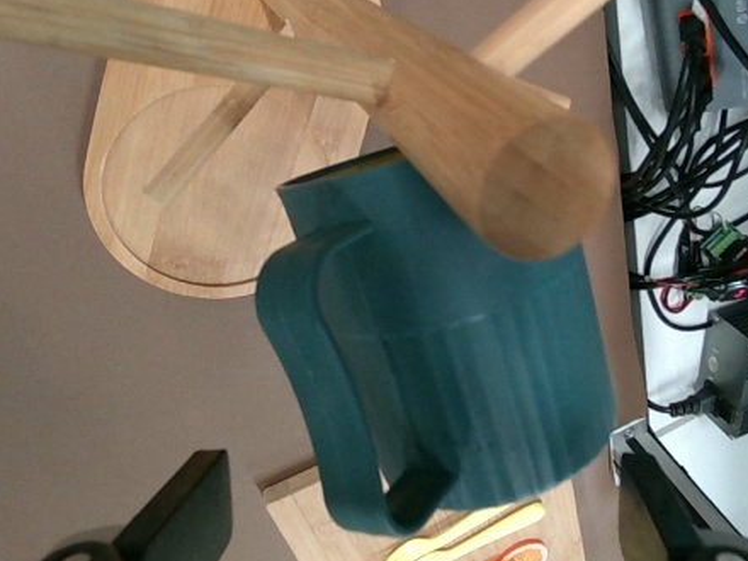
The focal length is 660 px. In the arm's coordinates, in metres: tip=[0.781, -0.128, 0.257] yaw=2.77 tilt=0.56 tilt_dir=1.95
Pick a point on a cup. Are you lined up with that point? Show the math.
Cup: at (442, 371)
Spot straight below the gripper: (422, 486)
Offset right in the picture ≈ 0.010 m
Offset up in the picture ≈ 0.026 m
Picture right, in the arm's axes = (cos(yaw), sin(yaw)) = (cos(2.77), sin(2.77)) = (-0.932, 0.363)
Picture up, in the arm's axes = (-sin(yaw), cos(yaw)) = (-0.363, -0.932)
Move = offset right × picture right + offset up × picture up = 0.010 × (-0.932, 0.363) + 0.026 × (-0.363, -0.932) = (-0.019, -0.021) m
New position = tip + move = (0.781, -0.128) + (-0.019, -0.021) = (0.762, -0.149) m
Length of the move = √((-0.019)² + (-0.021)²) = 0.028 m
Lined up (within 0.02 m)? 0.028 ≥ 0.02, so no
